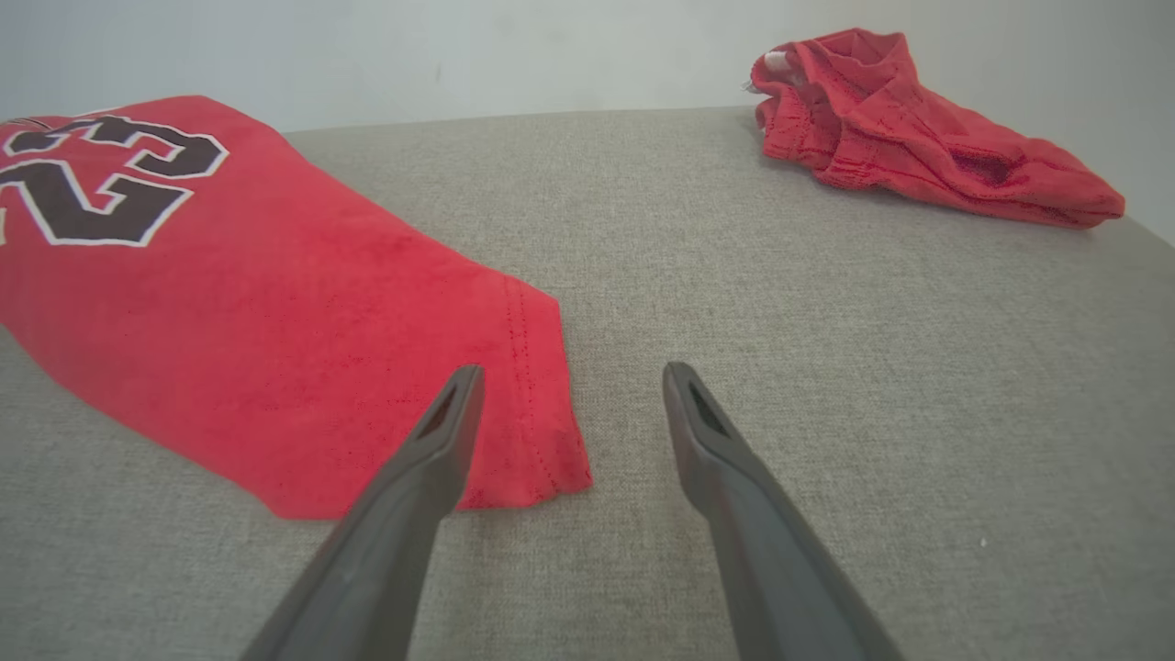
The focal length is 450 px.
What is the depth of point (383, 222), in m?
0.186
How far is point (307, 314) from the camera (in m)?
0.159
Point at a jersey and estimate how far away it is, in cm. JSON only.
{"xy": [230, 348], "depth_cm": 15.0}
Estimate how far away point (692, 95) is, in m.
0.492
